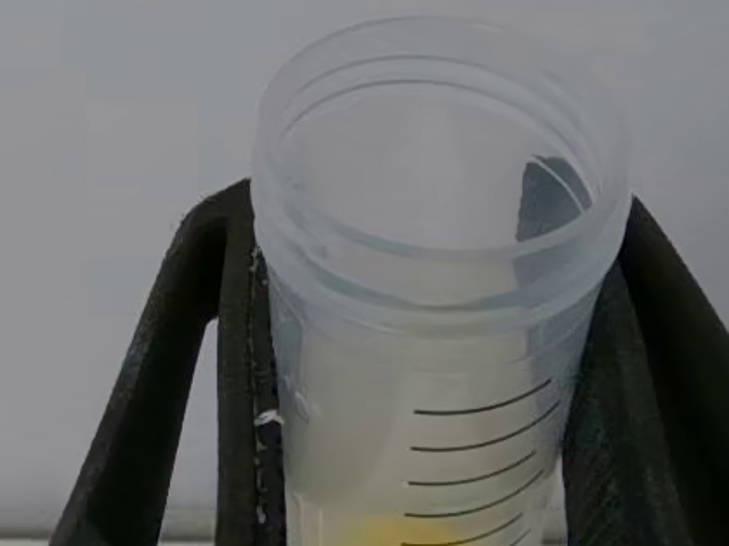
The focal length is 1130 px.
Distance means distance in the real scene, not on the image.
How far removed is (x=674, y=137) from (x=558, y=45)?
4.6 centimetres

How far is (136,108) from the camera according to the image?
0.301 m

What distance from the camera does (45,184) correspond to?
1.033 ft

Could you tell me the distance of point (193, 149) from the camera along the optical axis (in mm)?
311

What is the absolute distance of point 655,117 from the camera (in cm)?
31.2

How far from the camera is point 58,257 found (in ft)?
1.088

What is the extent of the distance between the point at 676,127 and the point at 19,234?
18.9 centimetres

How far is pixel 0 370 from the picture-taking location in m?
0.358

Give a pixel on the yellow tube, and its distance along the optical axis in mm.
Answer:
(413, 455), 108 mm

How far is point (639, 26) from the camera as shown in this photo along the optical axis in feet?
0.967

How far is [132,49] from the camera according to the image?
291 mm

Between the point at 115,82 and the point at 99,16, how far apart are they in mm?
19

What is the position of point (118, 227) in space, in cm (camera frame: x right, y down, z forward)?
(-7.2, -1.3, 32.6)

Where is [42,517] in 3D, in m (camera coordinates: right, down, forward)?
(-0.115, 0.087, 0.399)
